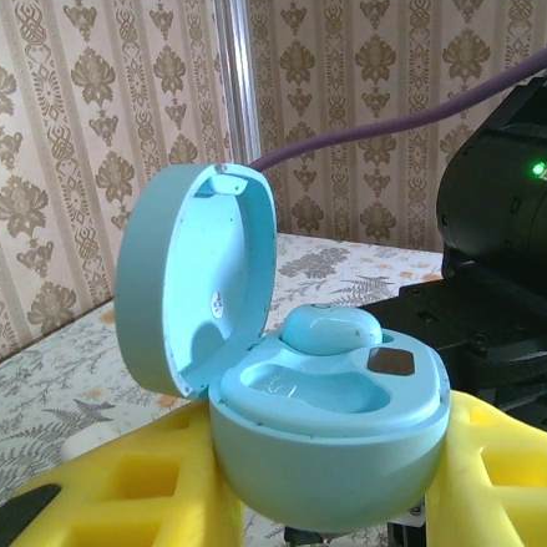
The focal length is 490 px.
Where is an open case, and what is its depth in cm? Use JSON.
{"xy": [320, 441], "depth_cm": 6.2}
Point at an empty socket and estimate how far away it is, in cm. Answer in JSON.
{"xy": [293, 388], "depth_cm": 7.7}
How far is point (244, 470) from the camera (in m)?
0.068
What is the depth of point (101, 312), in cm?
64.9
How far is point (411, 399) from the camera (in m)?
0.071
